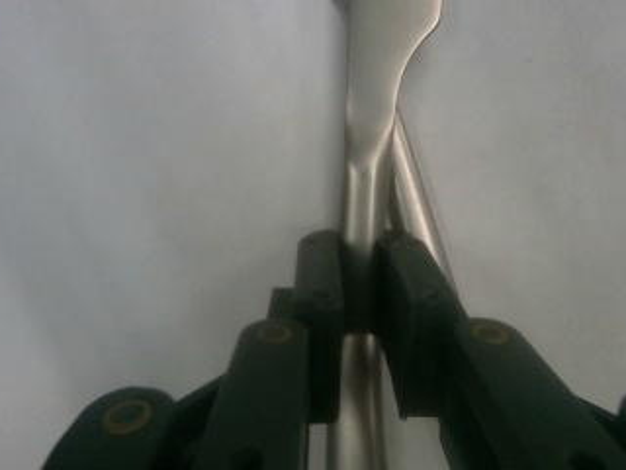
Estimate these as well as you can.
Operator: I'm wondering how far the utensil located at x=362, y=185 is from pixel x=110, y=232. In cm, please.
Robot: 7
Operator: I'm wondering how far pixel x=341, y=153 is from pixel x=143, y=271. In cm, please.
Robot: 6
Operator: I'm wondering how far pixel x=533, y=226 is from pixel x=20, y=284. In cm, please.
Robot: 14
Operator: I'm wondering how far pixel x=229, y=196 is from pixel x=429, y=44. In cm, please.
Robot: 6
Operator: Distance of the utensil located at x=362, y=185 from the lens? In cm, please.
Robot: 9
